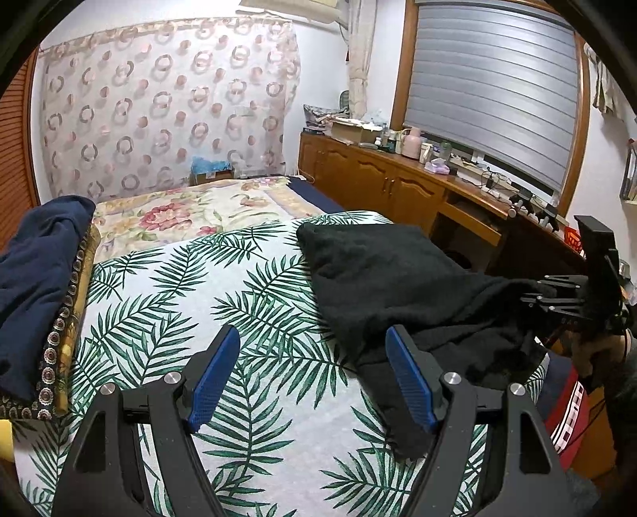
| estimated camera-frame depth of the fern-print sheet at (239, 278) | 29 centimetres |
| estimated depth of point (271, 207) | 104 centimetres |
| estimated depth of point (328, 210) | 108 centimetres |
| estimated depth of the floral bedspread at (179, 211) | 94 centimetres |
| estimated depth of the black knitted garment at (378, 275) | 26 centimetres |
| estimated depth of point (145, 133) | 130 centimetres |
